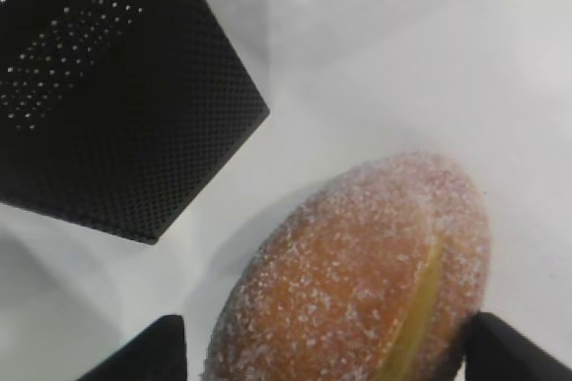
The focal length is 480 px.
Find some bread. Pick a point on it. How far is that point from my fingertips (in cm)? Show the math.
Where the fingertips would meet: pixel (325, 347), depth ≈ 12.0 cm
Bread: pixel (331, 364), depth ≈ 11.1 cm
Ahead = object depth - fingertip depth = 11.1 - 12.0 = -0.9 cm
Right of the fingertips ≈ 0.1 cm
Down from the fingertips ≈ 0.1 cm
Total distance = sqrt(ahead^2 + right^2 + down^2) = sqrt((-0.9)^2 + 0.1^2 + 0.1^2) = 0.9 cm
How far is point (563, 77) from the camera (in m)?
0.176
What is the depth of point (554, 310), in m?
0.162
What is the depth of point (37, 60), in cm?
9.9
